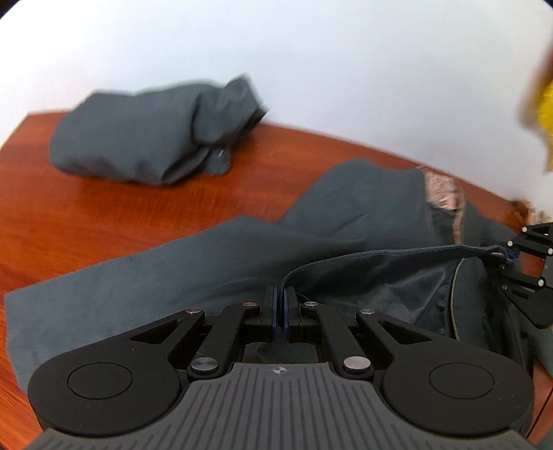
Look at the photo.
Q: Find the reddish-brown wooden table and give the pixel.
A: <103, 215>
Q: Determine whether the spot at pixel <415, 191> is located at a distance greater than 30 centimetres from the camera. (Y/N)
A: Y
